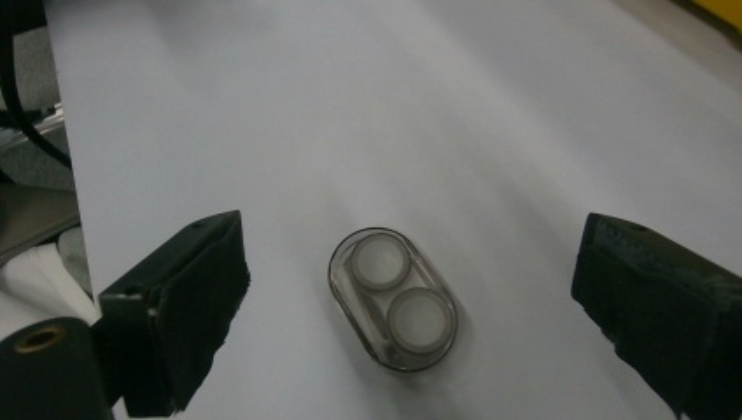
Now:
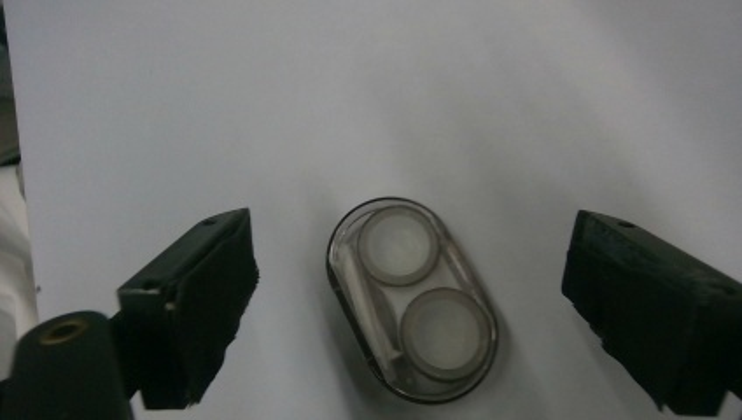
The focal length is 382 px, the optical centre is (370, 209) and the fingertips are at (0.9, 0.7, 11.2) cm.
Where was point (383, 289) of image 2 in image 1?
[372, 296]
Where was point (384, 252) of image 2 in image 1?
[370, 268]
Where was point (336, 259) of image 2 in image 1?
[336, 278]
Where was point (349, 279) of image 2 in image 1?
[346, 290]
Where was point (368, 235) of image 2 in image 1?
[358, 256]
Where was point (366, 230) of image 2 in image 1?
[356, 253]
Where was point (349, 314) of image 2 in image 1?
[348, 314]
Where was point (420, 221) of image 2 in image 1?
[395, 243]
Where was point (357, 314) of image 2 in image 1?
[355, 313]
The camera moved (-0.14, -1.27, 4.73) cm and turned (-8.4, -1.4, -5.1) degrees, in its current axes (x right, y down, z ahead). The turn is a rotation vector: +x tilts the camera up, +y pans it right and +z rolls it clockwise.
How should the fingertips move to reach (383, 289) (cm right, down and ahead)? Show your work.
Same point in image 1: (372, 296)
Lens distortion: small
Without the rotation = (372, 296) rotated by (8.4, 1.4, 5.1) degrees = (376, 239)
Parallax in y = 239 - 289 = -50 px
Pixels from centre = 239 - 209 = 30 px
Depth = (focal length · move down - pixels from centre · move ahead) / parallax = (382 · (-1.27) - 30 · 4.73) / (-50) = (-485.14 - 141.9) / (-50) = -627.04 / (-50) = 12.5 cm
Right of the camera = (x - centre x) · depth / focal length = (383 - 370) · 12.5 / 382 = 0.4 cm
Down from the camera = (y - centre y) · depth / focal length = (289 - 209) · 12.5 / 382 = 2.6 cm
From the fingertips = (right, down, depth) - fingertips = (0.4, 2.6, 12.5) - (0.9, 0.7, 11.2) = (-0.5, 1.9, 1.3) cm
Between the fingers? no
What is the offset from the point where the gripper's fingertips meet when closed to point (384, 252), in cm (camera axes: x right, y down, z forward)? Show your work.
Same point in image 1: (370, 268)
Lens distortion: small
Without the rotation = (370, 268) rotated by (8.4, 1.4, 5.1) degrees = (377, 212)
Parallax in y = 212 - 252 = -40 px
Pixels from centre = 212 - 209 = 3 px
Depth = (focal length · move down - pixels from centre · move ahead) / parallax = (382 · (-1.27) - 3 · 4.73) / (-40) = (-485.14 - 14.19) / (-40) = -499.33 / (-40) = 12.5 cm
Right of the camera = (x - centre x) · depth / focal length = (384 - 370) · 12.5 / 382 = 0.5 cm
Down from the camera = (y - centre y) · depth / focal length = (252 - 209) · 12.5 / 382 = 1.4 cm
From the fingertips = (right, down, depth) - fingertips = (0.5, 1.4, 12.5) - (0.9, 0.7, 11.2) = (-0.4, 0.7, 1.3) cm
Between the fingers? maybe
